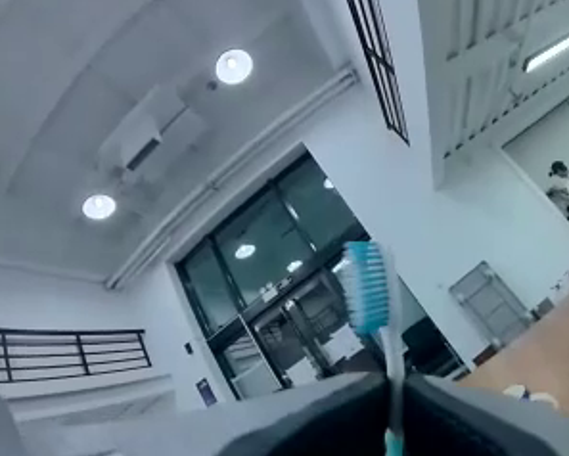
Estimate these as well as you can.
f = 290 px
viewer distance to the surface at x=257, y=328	5.06 m
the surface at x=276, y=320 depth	4.92 m
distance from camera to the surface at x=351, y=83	4.75 m
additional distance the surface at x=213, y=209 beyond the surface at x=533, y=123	2.35 m
